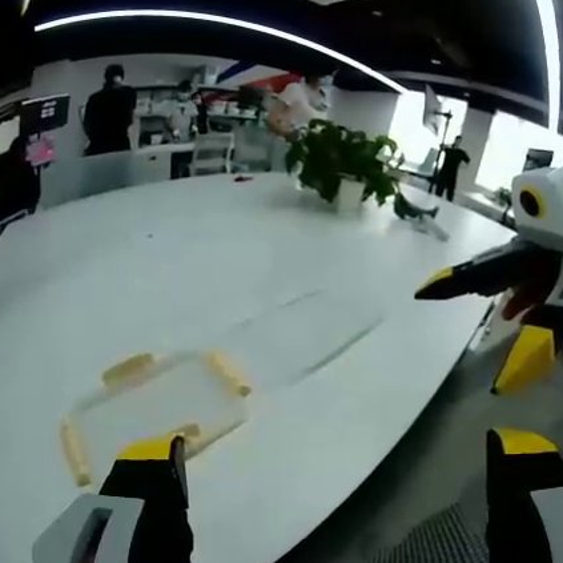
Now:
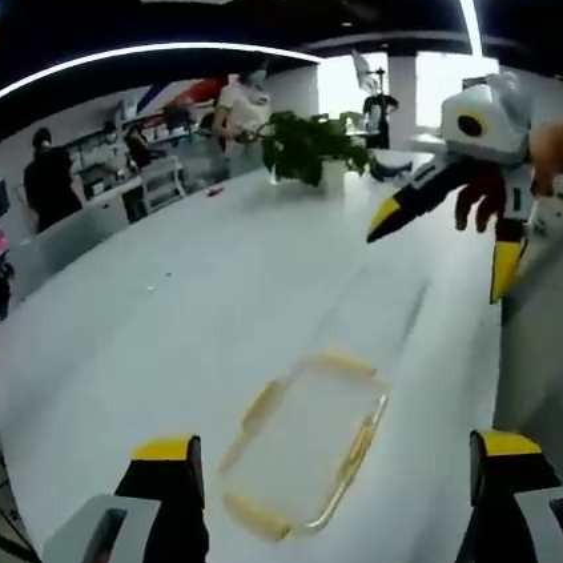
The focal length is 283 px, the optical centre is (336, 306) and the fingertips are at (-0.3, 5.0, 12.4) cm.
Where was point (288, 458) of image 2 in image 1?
[124, 426]
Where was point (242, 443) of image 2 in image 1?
[103, 396]
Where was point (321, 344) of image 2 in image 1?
[217, 345]
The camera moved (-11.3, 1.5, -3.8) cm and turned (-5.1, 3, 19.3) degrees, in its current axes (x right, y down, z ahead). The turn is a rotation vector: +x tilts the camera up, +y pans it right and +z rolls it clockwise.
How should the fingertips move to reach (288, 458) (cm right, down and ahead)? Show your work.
Same point in image 1: (124, 426)
Lens distortion: too large to triangulate
Estimated depth ≈ 22.8 cm
Right of the camera ≈ -4.4 cm
Down from the camera ≈ 13.8 cm
Offset = (right, down, depth) - fingertips = (-4.4, 13.8, 22.8) - (-0.3, 5.0, 12.4) = (-4.1, 8.8, 10.4) cm
Between the fingers? no
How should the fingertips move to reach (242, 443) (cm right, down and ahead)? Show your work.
Same point in image 1: (103, 396)
Lens distortion: too large to triangulate
Estimated depth ≈ 23.9 cm
Right of the camera ≈ -9.0 cm
Down from the camera ≈ 13.2 cm
Offset = (right, down, depth) - fingertips = (-9.0, 13.2, 23.9) - (-0.3, 5.0, 12.4) = (-8.7, 8.2, 11.5) cm
Between the fingers? no
